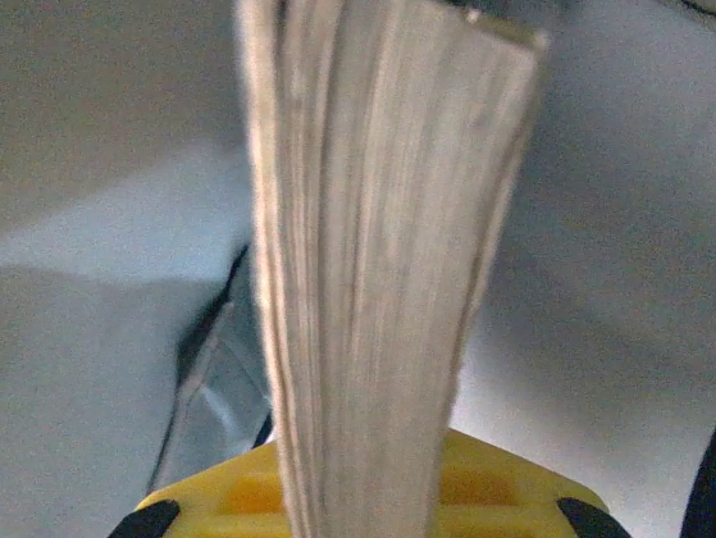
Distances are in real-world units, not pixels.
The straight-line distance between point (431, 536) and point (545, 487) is 1.9 centimetres.
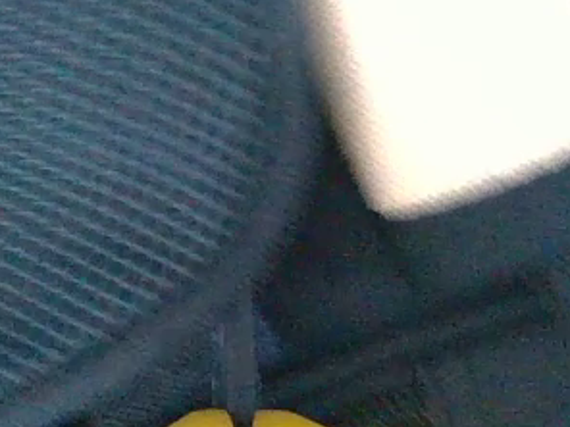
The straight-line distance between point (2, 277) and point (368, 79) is 5.4 centimetres.
